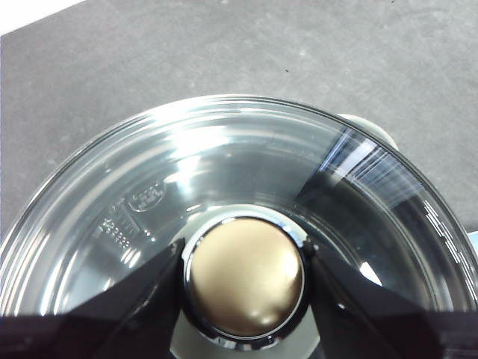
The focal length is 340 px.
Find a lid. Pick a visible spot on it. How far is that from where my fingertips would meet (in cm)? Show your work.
Where the fingertips would meet: pixel (244, 248), depth: about 13.3 cm
Lid: pixel (188, 162), depth: about 18.8 cm
Ahead = object depth - fingertip depth = 18.8 - 13.3 = 5.5 cm
Right of the fingertips: about -3.1 cm
Down from the fingertips: about -3.6 cm
Distance = sqrt(ahead^2 + right^2 + down^2) = sqrt(5.5^2 + (-3.1)^2 + (-3.6)^2) = 7.3 cm
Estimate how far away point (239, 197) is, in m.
0.194
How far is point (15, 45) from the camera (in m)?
0.456
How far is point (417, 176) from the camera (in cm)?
17.0
